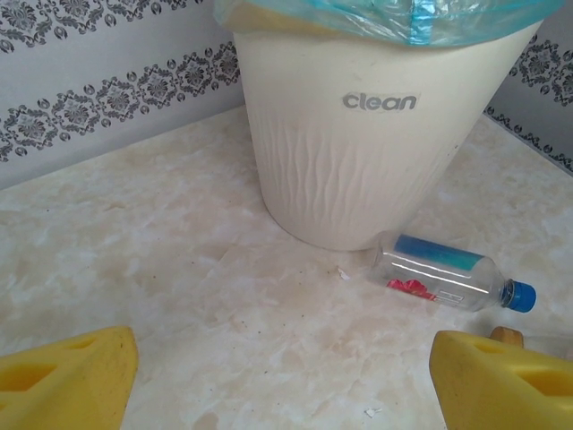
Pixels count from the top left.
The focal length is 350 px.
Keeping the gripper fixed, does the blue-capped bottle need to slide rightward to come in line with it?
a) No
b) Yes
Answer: a
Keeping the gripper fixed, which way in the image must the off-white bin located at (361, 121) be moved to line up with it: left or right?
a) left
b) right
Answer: a
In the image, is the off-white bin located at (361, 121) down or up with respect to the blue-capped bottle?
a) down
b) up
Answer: b
